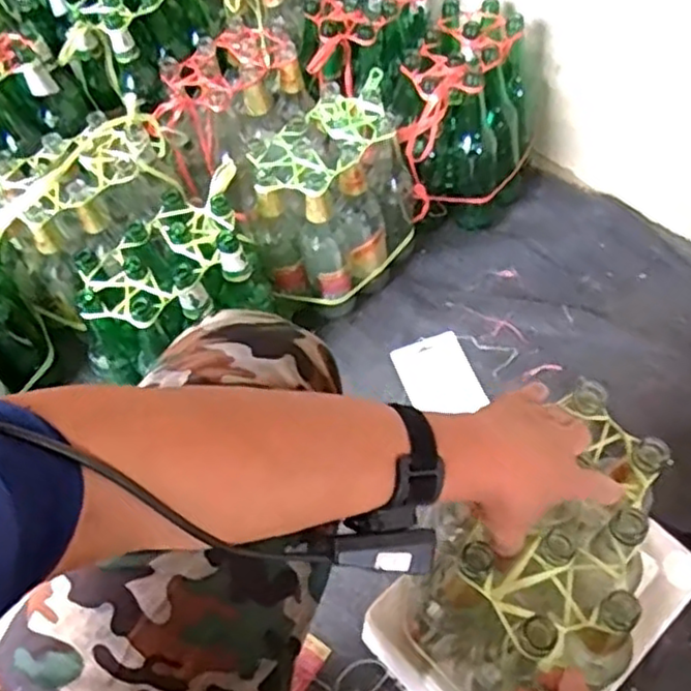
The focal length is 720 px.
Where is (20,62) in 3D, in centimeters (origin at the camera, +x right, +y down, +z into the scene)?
(-47.6, -41.4, 105.2)

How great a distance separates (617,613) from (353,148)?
0.668 metres

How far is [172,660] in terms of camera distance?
1.394 ft

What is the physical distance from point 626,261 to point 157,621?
981 millimetres

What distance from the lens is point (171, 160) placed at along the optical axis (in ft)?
3.626

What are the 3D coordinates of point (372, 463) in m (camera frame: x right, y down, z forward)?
(0.016, 0.070, 0.422)

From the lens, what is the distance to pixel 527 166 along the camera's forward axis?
125.8cm

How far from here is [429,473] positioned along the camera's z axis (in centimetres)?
44.3

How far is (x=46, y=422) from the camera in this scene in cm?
34.4

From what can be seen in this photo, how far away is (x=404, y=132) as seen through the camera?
42.17 inches

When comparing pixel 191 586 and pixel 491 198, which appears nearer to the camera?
pixel 191 586

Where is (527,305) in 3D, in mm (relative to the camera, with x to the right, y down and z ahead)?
(286, -63, 1133)

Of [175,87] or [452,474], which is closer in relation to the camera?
[452,474]

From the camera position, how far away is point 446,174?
3.743 ft

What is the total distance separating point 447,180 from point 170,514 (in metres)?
0.879

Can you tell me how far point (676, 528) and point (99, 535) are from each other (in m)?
0.804

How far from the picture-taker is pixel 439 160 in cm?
113.0

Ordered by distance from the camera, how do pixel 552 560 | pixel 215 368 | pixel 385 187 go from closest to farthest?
pixel 215 368
pixel 552 560
pixel 385 187

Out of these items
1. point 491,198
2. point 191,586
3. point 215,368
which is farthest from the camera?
point 491,198

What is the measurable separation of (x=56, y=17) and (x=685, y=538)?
127.3cm

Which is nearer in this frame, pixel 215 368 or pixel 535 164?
pixel 215 368

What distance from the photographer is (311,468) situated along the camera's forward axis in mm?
402

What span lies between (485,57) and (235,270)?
19.87 inches
